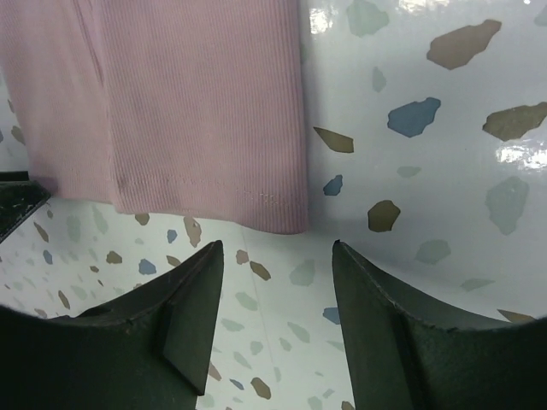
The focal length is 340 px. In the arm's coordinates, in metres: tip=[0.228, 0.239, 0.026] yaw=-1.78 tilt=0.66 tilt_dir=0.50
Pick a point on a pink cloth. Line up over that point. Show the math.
Pink cloth: at (158, 106)
Spot straight below the gripper: (295, 233)
Offset right in the image: about -0.066 m
Offset up in the image: about 0.059 m
Image right, in the arm's axes = (cos(yaw), sin(yaw)) = (cos(-1.78), sin(-1.78)) = (-0.208, -0.978)
Image up, in the arm's axes = (-sin(yaw), cos(yaw)) = (0.978, -0.208)
Move = offset right * image right + offset up * image up = -0.066 * (-0.208, -0.978) + 0.059 * (0.978, -0.208) = (0.071, 0.052) m
New position = tip + move = (0.228, 0.239) + (0.071, 0.052) = (0.299, 0.291) m
Length of the move = sqrt(0.071^2 + 0.052^2) = 0.088 m
Already lined up (within 0.02 m)? 0.088 >= 0.02, so no
